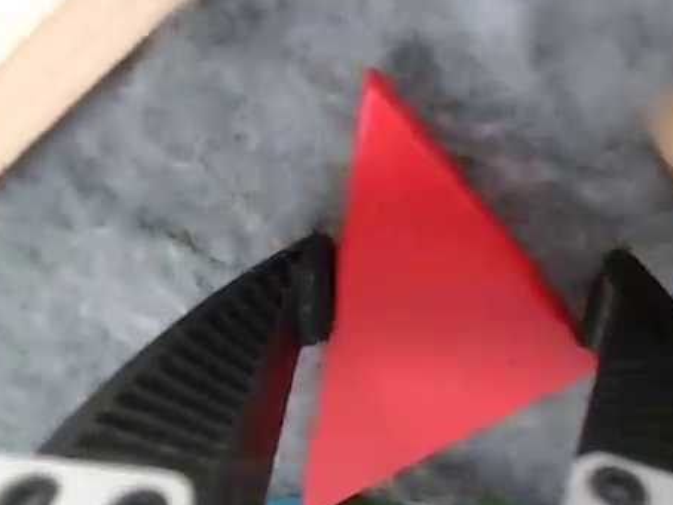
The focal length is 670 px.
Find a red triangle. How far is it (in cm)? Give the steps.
Pixel: (453, 336)
Edge pixels: (337, 290), (569, 325)
Size in the image = √((569 − 337)² + (325 − 290)²) = 235 px
Real size ≈ 4.0 cm
Depth = focal length × real size / size in the image = 670 × 4.0 / 235 = 11.4 cm
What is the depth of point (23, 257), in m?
0.119
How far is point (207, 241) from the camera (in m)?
0.116
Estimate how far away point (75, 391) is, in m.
0.135
